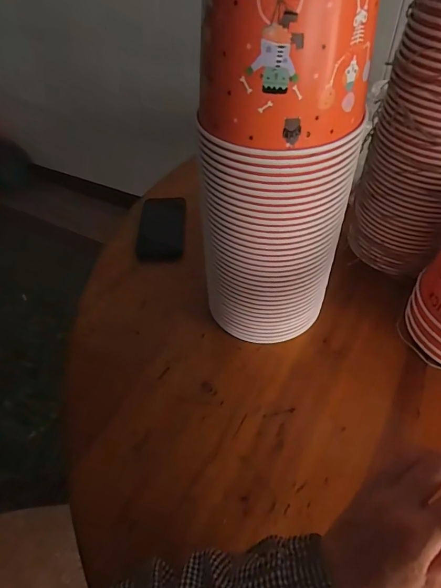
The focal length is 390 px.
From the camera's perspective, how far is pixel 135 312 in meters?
0.536

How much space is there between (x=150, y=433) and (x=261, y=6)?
1.333 feet

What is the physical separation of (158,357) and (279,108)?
0.328 m

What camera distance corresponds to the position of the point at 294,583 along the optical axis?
0.264 m

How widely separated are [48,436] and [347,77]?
1.274m

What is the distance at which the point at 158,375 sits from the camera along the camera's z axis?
0.485 metres

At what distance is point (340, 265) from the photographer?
0.607 metres

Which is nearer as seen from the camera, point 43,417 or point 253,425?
point 253,425

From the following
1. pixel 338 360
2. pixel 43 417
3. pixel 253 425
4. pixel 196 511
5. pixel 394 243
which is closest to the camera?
pixel 196 511

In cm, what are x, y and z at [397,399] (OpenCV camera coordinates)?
(20.9, 12.5, 45.8)

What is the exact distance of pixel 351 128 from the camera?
331 millimetres

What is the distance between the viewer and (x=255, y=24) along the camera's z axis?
263 millimetres

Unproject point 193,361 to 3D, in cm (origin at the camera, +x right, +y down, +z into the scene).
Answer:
(-3.4, 8.7, 50.0)

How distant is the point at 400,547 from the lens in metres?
0.251

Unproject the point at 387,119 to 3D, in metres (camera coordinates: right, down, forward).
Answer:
(0.208, -0.218, 0.482)

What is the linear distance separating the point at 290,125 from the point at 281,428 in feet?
1.027

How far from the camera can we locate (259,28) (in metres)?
0.264

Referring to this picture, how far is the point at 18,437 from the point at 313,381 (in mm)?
1052

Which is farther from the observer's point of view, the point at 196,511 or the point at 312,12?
the point at 196,511

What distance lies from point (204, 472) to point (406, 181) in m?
0.432

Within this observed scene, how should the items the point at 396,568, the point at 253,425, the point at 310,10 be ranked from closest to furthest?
the point at 396,568, the point at 310,10, the point at 253,425

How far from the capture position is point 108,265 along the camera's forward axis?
23.08 inches

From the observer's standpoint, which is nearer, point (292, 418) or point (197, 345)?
point (292, 418)
